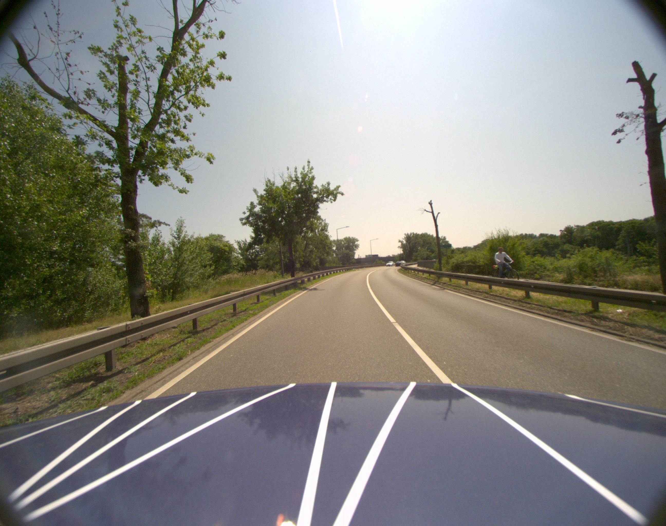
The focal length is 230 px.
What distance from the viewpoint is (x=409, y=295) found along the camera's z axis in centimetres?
1111

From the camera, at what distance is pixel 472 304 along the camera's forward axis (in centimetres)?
846

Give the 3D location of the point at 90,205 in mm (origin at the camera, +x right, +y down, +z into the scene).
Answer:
(-9175, -2264, 8793)

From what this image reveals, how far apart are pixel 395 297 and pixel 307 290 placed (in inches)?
233

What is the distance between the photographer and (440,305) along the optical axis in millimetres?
8522

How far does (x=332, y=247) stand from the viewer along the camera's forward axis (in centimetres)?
3942

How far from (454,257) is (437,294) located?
13240 millimetres

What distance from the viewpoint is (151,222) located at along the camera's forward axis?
743 inches

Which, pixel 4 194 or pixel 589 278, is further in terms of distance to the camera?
pixel 589 278

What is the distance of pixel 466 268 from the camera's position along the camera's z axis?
1824 centimetres

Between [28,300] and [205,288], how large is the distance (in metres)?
12.4

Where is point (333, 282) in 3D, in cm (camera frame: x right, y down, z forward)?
(-10, 140, 1996)

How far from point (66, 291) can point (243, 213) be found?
917cm

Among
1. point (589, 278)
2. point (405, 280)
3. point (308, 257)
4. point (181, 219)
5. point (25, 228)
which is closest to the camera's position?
point (25, 228)

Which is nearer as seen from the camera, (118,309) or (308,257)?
(118,309)

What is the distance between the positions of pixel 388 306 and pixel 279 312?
13.2ft

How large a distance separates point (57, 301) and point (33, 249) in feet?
5.05

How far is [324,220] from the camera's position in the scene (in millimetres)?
35155

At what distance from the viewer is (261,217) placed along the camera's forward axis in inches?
561

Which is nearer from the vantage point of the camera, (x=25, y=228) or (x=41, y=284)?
(x=25, y=228)

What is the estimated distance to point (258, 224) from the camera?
1587cm

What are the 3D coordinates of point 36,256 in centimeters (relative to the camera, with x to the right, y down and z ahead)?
(-864, -26, 678)

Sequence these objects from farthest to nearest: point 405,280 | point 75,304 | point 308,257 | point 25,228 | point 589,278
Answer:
1. point 308,257
2. point 405,280
3. point 589,278
4. point 75,304
5. point 25,228
